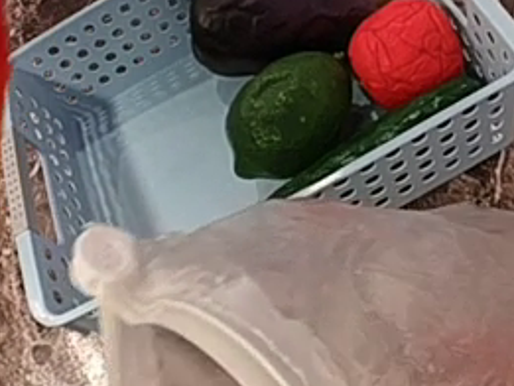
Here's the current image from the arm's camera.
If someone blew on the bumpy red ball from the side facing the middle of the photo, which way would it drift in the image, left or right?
right
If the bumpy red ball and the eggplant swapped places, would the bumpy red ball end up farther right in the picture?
no
